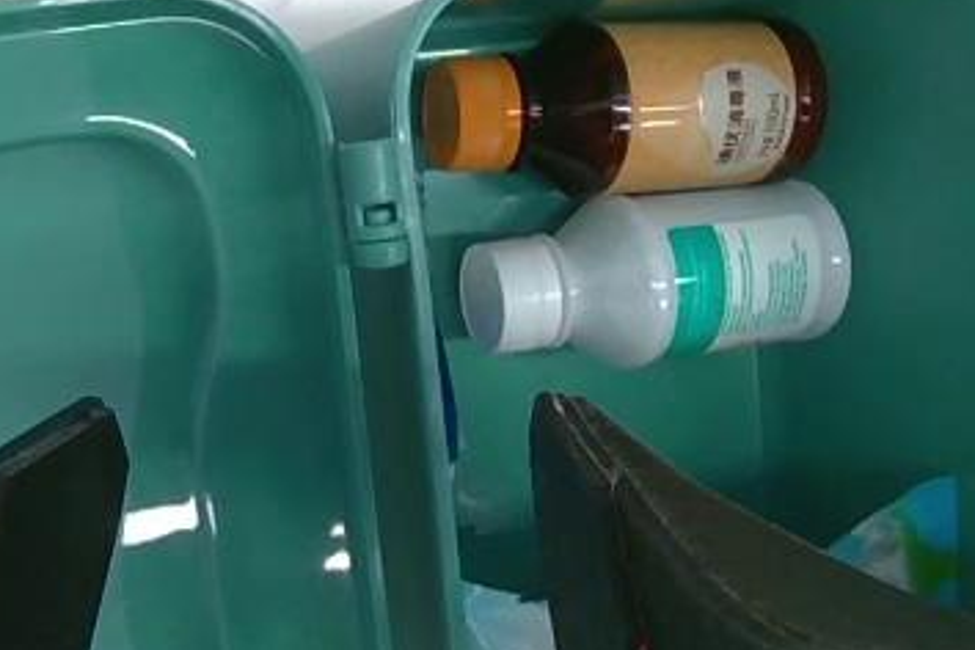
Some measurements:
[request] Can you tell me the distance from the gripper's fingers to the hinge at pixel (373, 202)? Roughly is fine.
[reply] Distance is 4 centimeters.
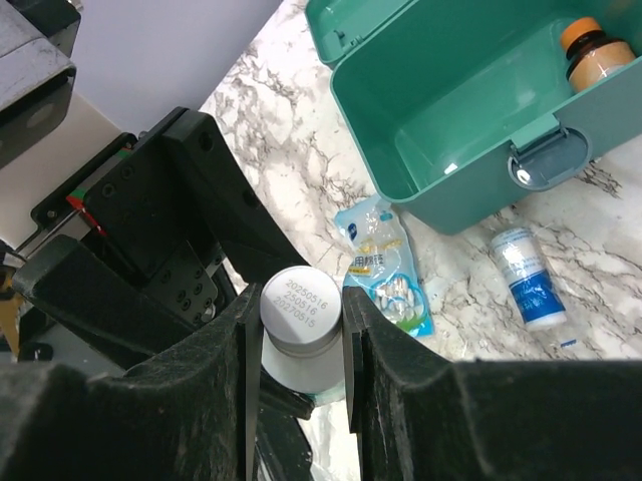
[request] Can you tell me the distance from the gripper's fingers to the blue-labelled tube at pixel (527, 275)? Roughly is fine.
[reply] Distance is 23 centimeters.
